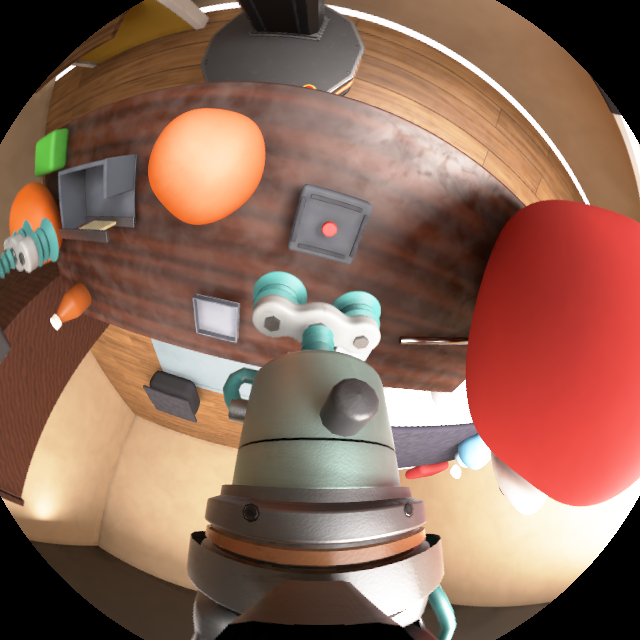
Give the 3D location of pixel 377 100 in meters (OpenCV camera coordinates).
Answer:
(0.246, -0.938, 0.581)

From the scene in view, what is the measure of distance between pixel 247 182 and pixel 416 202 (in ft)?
0.74

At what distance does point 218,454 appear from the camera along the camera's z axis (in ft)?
9.32

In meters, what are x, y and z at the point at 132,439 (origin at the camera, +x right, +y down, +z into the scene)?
(-3.169, 2.020, 2.357)

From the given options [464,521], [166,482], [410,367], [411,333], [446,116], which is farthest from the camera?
[166,482]

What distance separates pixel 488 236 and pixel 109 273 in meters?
0.74

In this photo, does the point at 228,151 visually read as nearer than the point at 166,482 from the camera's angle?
Yes

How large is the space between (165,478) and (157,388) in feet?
7.00

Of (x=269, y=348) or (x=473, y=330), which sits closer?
(x=473, y=330)

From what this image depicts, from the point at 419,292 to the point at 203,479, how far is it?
3803 mm

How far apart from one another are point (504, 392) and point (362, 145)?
1.035 feet

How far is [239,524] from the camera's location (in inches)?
1.06

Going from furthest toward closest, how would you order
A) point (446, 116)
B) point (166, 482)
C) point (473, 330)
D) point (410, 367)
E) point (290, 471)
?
point (166, 482)
point (446, 116)
point (410, 367)
point (473, 330)
point (290, 471)

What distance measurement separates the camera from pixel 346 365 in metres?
0.07

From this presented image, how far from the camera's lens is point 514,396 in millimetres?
128

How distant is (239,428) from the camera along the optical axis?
243.2 centimetres

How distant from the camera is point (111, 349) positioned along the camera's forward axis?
5.195 feet

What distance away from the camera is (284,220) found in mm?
280

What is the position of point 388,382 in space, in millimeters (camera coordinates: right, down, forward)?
(170, 155, 514)

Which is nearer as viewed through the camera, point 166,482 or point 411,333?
point 411,333

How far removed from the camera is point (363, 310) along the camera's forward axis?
11.9cm

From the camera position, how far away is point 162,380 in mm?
1606

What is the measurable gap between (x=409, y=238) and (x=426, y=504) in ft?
10.97
